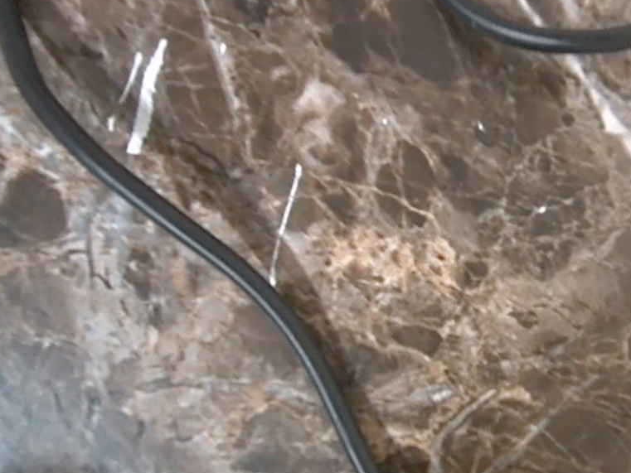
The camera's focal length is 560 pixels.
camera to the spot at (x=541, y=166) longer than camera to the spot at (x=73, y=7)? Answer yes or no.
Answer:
No.
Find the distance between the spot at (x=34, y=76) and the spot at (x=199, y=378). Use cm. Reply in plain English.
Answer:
Roughly 7.2 centimetres.
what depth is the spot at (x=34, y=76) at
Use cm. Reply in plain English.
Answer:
Close to 14.8 centimetres.
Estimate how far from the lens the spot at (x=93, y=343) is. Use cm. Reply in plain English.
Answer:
Approximately 14.4 centimetres.
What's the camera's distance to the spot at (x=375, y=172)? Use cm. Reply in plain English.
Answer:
Roughly 13.7 centimetres.
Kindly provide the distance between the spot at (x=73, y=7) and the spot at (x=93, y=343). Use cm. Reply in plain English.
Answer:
Somewhere around 7.3 centimetres.
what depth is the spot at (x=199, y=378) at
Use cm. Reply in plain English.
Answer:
Somewhere near 13.9 centimetres.
